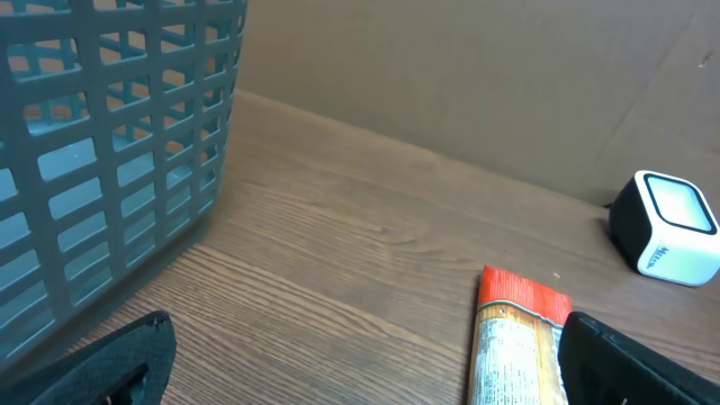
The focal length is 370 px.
**Question:** What's the depth to the spot at (475, 379) in inches?
**Answer:** 10.2

**Question:** What's the camera's distance to the spot at (167, 362) in inches?
**Answer:** 3.7

**Question:** If I'm looking through this camera, how far away is the basket at (101, 134) in inches?
**Answer:** 7.0

**Question:** I want to know how far the spot at (255, 378) is from the camera. [inches]
**Answer:** 9.6

**Question:** I'd like to know which is nearer the camera: the spot at (543, 276) or the spot at (495, 104).
**Answer:** spot at (543, 276)

**Question:** Estimate, in the real 3D scene, the distance from the basket at (101, 134) to the spot at (626, 259). [inches]
**Answer:** 21.6

**Question:** distance from the spot at (559, 70) to the spot at (543, 276) in inches?
**Answer:** 11.7

